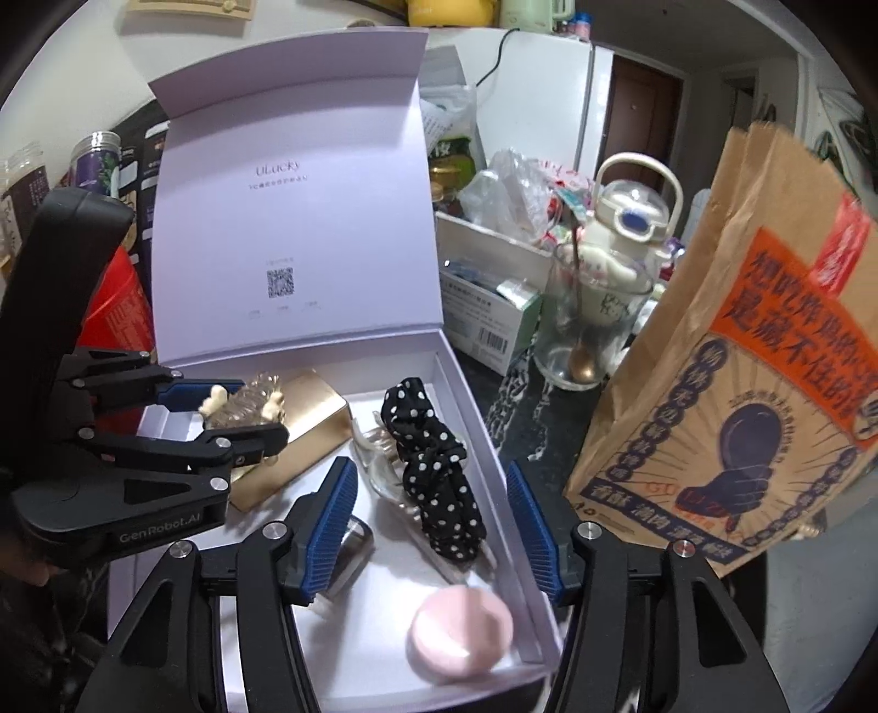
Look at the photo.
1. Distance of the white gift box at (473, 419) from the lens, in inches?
7.5 in
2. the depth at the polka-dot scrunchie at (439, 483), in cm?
14.0 cm
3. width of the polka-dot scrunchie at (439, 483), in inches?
1.1 in
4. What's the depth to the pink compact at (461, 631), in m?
0.129 m
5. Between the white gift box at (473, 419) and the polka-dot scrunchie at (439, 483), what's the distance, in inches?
2.3 in
